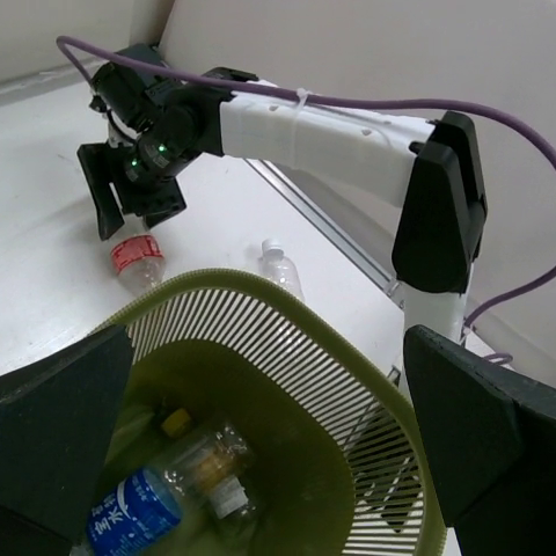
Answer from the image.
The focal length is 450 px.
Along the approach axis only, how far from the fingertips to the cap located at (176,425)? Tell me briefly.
11.5 cm along the approach axis.
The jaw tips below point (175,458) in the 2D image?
No.
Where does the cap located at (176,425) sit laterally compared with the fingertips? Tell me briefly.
Probably 11.4 cm left.
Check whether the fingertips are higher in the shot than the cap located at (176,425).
Yes.
